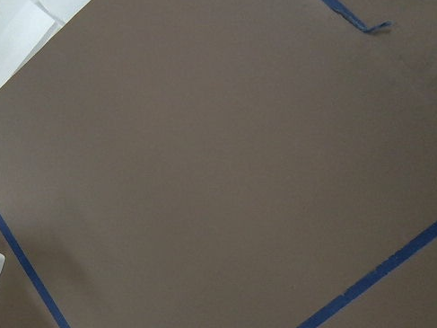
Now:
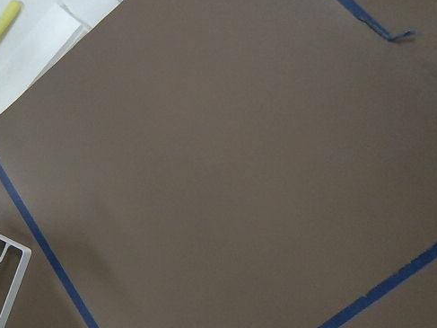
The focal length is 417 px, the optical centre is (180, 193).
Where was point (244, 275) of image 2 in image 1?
[221, 277]
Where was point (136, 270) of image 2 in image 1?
[112, 274]
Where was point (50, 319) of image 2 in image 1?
[25, 327]
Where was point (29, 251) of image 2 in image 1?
[2, 257]
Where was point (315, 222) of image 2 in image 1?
[292, 221]
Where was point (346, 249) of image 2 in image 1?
[325, 248]
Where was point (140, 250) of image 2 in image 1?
[115, 253]
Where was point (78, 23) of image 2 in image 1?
[52, 20]
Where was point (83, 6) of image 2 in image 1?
[57, 2]
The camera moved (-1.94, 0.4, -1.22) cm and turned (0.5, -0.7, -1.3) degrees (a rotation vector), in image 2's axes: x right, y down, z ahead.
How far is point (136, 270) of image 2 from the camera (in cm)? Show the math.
In image 1: (112, 274)
Lens distortion: small
Without the rotation = (112, 274) rotated by (-0.5, 0.7, 1.3) degrees = (115, 276)
Shift in x = 115 - 136 = -21 px
Pixels from centre = 115 - 180 = -65 px
Depth = (focal length * move right - pixels from centre * move ahead) / shift = (417 * (-1.94) - (-65) * (-1.22)) / (-21) = (-808.98 - 79.3) / (-21) = -888.28 / (-21) = 42.3 cm
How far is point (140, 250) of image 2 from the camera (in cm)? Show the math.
In image 1: (115, 253)
Lens distortion: small
Without the rotation = (115, 253) rotated by (-0.5, 0.7, 1.3) degrees = (119, 255)
Shift in x = 119 - 140 = -21 px
Pixels from centre = 119 - 180 = -61 px
Depth = (focal length * move right - pixels from centre * move ahead) / shift = (417 * (-1.94) - (-61) * (-1.22)) / (-21) = (-808.98 - 74.42) / (-21) = -883.4 / (-21) = 42.1 cm
